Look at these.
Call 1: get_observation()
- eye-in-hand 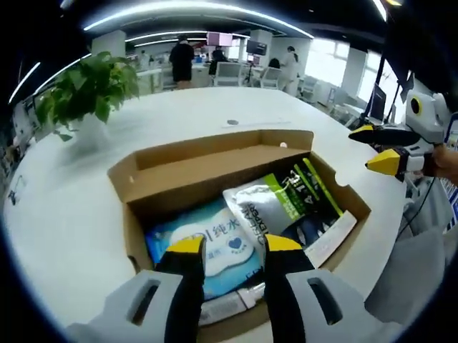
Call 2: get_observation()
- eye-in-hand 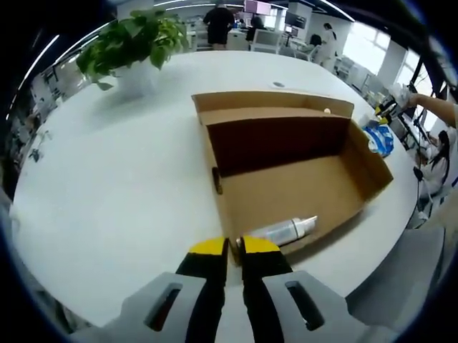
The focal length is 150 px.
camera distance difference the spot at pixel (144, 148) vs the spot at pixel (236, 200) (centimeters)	4.4
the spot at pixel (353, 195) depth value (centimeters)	22.9
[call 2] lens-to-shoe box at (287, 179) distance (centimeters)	24.0
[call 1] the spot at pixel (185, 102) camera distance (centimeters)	62.8
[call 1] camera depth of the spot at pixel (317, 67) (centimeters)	371.1
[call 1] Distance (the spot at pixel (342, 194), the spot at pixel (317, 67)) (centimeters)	567.2
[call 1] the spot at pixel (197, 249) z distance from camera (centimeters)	8.6
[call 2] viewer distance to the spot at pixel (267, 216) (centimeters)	20.2
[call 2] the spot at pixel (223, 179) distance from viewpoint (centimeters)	23.1
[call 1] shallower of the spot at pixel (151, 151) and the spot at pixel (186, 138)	spot at pixel (151, 151)
